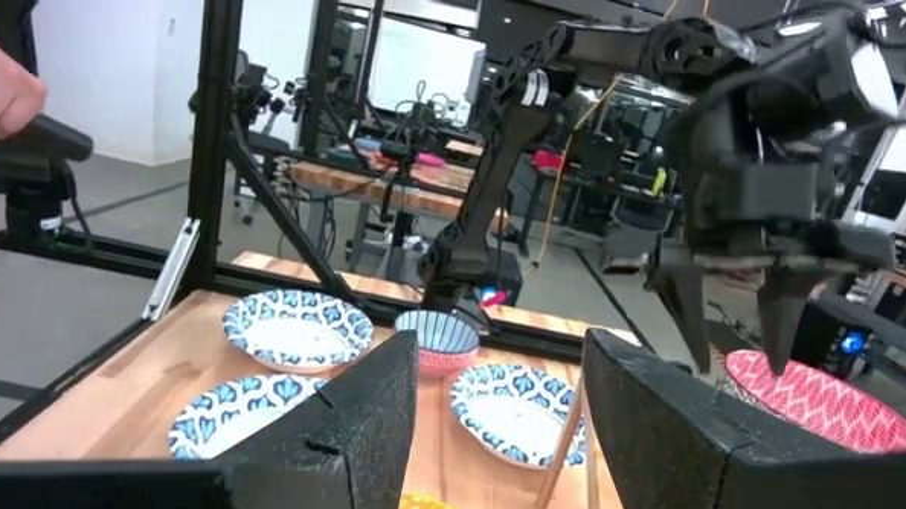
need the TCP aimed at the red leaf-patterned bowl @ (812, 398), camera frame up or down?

Down.

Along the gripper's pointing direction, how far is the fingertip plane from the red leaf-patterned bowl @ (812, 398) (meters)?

Around 0.218 m.

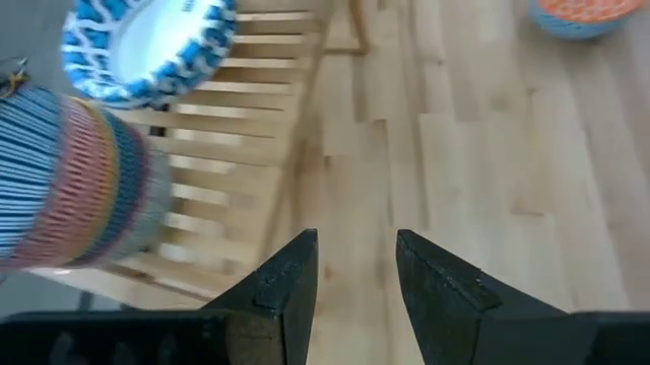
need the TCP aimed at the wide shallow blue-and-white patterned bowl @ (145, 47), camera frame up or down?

Up.

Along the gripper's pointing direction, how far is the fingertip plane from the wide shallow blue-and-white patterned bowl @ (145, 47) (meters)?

Around 0.261 m.

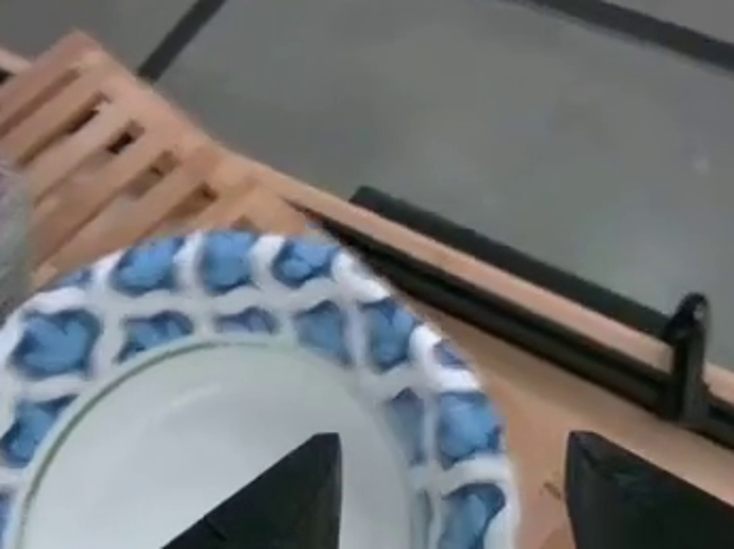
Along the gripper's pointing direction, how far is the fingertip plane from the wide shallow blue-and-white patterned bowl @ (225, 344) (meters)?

Around 0.126 m.

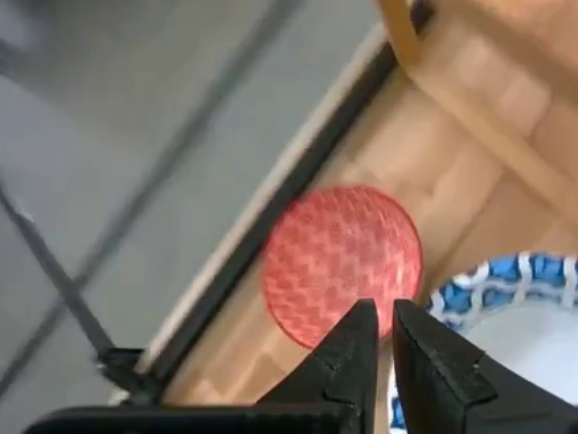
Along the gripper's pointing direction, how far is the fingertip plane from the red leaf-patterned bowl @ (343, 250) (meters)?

Around 0.221 m.

